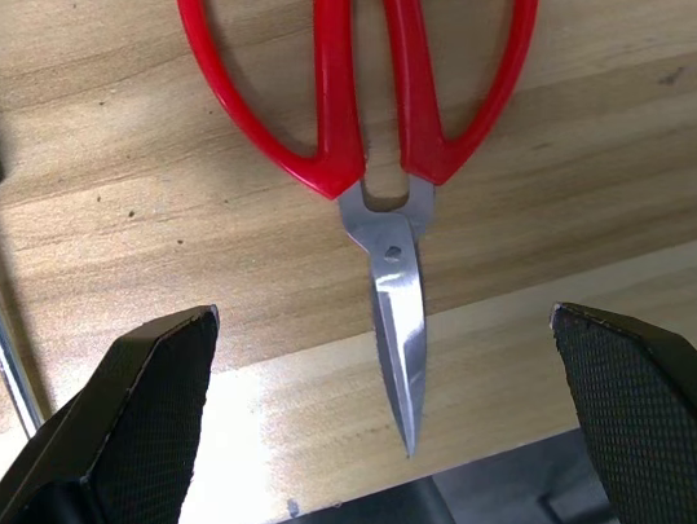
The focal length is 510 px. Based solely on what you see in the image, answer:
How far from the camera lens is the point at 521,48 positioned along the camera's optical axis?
0.15 m

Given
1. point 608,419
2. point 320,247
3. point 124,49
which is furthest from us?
point 320,247

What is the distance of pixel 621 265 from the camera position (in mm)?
180

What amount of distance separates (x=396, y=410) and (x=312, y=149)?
0.280 feet

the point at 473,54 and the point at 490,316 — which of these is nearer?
the point at 473,54

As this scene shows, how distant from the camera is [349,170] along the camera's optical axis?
0.14 metres

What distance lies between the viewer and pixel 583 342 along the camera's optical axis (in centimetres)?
9.2

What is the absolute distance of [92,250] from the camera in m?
0.14

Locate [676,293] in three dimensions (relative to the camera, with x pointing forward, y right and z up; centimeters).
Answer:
(18.7, 12.0, -1.1)

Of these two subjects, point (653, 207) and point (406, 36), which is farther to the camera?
point (653, 207)

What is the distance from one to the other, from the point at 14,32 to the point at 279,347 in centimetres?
11.1

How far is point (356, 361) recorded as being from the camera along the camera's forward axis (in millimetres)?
169

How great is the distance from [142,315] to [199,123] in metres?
0.06

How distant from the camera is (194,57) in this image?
0.14 metres

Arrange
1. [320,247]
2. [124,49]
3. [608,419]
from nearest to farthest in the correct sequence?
[608,419] < [124,49] < [320,247]

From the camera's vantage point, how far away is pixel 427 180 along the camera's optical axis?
14.9cm

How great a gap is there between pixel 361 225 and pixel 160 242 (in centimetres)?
5.8

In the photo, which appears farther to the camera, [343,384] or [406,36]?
[343,384]

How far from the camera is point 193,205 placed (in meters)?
0.15

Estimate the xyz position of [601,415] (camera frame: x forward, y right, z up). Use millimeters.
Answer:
(85, 42, -26)

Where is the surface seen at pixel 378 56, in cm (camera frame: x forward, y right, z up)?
(14.5, 0.8, 5.8)

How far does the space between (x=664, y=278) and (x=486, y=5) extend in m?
0.11

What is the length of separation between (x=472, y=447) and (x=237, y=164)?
0.13 metres
